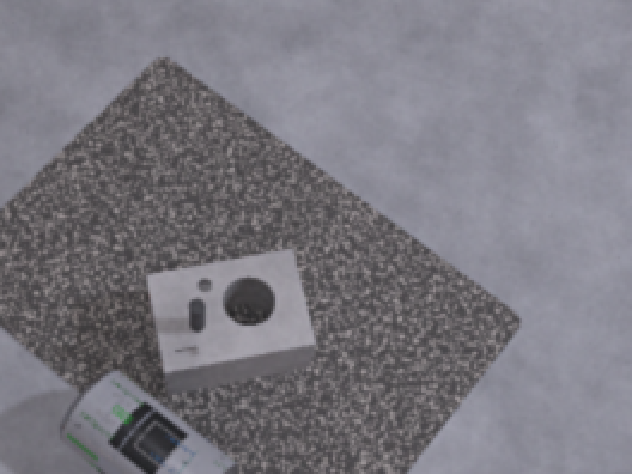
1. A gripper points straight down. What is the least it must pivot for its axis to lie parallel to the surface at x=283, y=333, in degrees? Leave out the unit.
89
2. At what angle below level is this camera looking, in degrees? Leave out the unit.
65
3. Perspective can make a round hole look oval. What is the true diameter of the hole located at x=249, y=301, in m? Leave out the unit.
0.040
